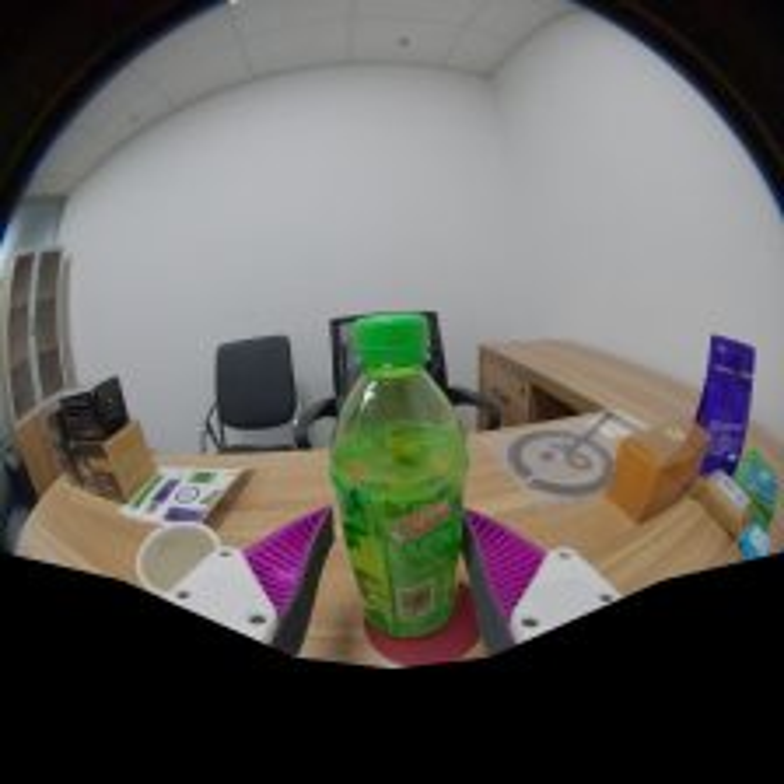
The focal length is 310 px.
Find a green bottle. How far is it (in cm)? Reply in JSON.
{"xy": [400, 491], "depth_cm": 10.0}
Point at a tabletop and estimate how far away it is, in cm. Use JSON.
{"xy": [246, 512], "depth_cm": 29.8}
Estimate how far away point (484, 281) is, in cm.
151.8
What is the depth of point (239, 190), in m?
1.217
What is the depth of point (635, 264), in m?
0.736
